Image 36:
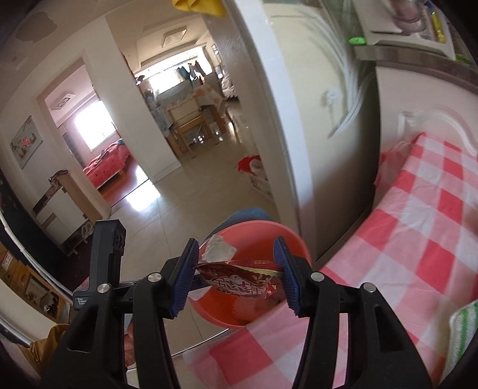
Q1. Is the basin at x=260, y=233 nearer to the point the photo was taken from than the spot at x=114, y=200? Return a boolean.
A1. true

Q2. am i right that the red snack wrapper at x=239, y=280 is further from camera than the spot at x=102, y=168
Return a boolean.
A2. false

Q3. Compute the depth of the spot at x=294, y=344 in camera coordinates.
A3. around 0.132 meters

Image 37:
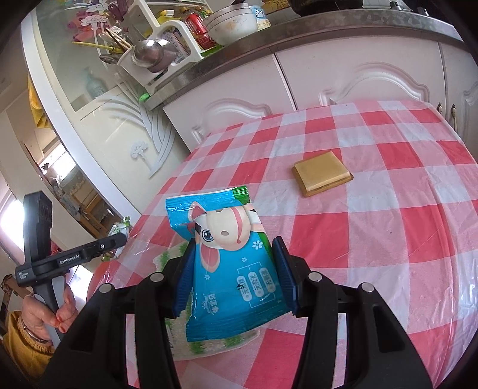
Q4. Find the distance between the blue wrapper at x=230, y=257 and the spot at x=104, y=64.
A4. around 0.732 meters

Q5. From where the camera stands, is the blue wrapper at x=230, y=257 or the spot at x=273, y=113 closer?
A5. the blue wrapper at x=230, y=257

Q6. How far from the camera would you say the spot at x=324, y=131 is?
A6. around 0.267 meters

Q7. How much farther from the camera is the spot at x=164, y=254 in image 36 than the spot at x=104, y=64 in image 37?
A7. 0.767 meters

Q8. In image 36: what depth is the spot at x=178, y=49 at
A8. around 3.770 meters

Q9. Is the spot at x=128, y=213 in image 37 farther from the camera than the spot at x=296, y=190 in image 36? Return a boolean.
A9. true

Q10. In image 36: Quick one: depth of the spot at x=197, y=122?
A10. around 2.101 meters

